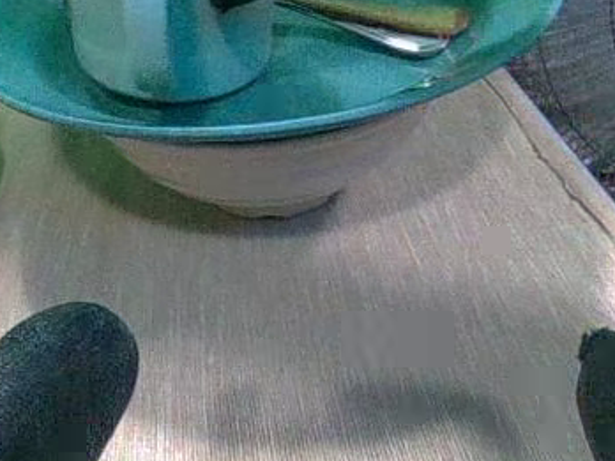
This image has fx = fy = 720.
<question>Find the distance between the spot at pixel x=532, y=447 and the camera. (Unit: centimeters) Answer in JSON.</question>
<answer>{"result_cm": 20.5}</answer>
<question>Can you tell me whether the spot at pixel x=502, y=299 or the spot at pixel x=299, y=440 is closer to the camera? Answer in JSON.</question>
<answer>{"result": "spot at pixel x=299, y=440"}</answer>
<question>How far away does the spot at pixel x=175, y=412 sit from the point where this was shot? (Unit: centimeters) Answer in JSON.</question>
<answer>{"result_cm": 22.4}</answer>
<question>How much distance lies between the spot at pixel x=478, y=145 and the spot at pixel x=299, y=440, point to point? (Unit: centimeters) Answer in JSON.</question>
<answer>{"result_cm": 17.2}</answer>
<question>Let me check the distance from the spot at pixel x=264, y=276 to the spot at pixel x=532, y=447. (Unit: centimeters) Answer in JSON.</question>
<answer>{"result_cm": 11.4}</answer>
